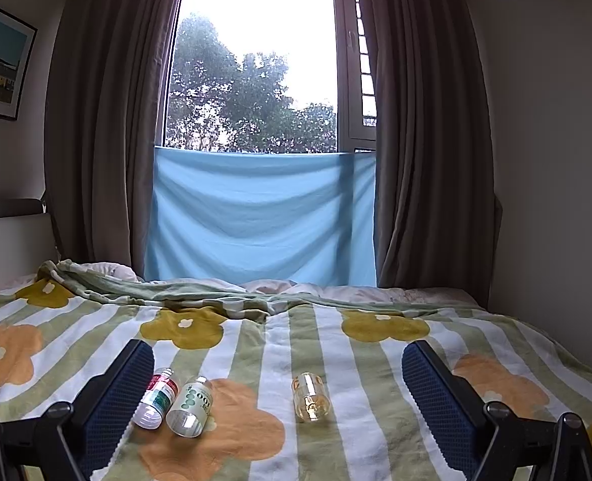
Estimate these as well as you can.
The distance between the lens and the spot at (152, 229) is 4.5 ft.
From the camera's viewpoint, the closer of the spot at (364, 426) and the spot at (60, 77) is the spot at (364, 426).
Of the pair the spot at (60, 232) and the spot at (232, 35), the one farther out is the spot at (232, 35).
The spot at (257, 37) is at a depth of 4.4 ft.
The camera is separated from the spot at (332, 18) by 4.4 ft.
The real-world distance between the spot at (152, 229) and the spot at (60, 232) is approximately 1.5 ft.
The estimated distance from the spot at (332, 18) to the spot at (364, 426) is 5.7 ft.
